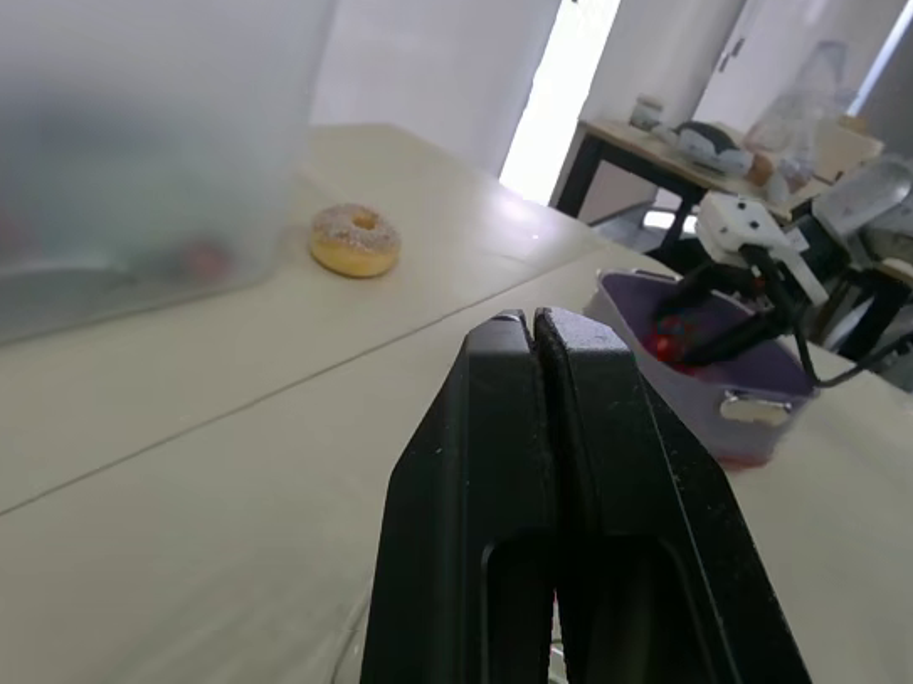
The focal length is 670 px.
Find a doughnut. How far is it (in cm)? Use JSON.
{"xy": [355, 242], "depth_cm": 52.5}
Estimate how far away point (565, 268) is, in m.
0.695
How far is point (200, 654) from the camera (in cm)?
24.6
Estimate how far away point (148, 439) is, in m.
0.329
